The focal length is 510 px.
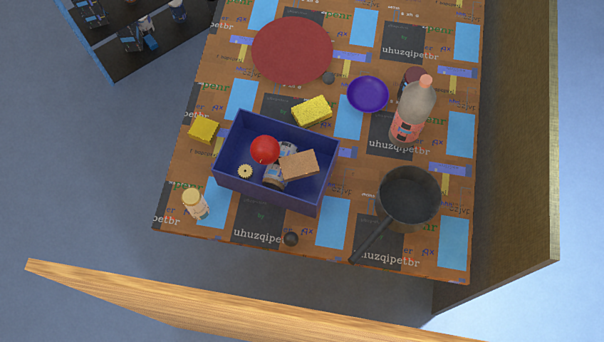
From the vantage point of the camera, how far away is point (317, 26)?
1.672 meters

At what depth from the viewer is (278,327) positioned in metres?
1.059

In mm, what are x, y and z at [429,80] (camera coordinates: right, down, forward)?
(313, -220, 1252)

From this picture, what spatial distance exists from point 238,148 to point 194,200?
261 millimetres

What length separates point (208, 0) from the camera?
238.9 cm

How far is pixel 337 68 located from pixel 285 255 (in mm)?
786

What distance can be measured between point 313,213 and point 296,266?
65.4 cm

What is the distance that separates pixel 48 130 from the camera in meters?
2.223

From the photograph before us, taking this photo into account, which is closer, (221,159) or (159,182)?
(221,159)

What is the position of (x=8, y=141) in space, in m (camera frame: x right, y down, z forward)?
(-1.264, -0.127, 2.203)

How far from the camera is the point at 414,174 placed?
144.6 centimetres

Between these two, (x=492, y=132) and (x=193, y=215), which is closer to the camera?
(x=193, y=215)

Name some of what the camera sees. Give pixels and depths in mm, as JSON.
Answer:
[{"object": "can", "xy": [195, 203], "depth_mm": 1323}, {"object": "bottle", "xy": [412, 112], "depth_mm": 1325}, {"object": "plate", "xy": [292, 50], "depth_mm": 1649}, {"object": "box", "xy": [298, 165], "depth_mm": 1397}]

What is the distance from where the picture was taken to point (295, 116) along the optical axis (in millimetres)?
1533

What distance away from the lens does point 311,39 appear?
166.5 centimetres

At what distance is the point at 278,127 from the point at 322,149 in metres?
0.142

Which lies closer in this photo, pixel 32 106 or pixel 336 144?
pixel 336 144

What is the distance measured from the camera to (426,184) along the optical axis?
4.755 feet
